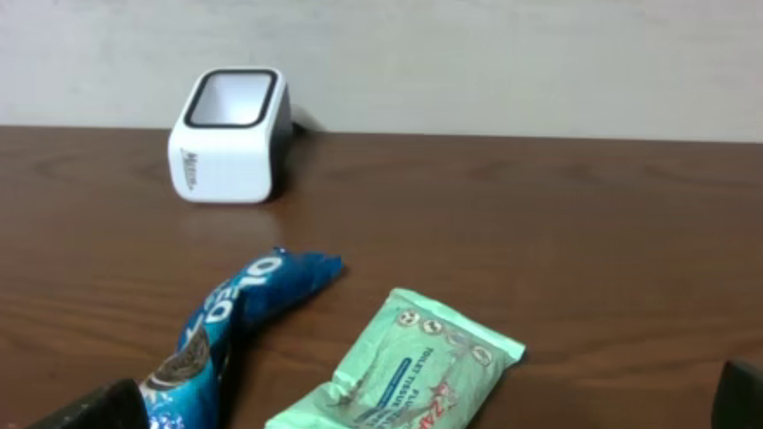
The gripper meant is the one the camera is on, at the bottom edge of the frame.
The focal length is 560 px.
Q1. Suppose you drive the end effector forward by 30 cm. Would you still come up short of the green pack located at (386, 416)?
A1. No.

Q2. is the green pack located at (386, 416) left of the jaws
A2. Yes.

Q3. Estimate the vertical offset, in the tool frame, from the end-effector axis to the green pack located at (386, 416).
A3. 11.8 cm down.

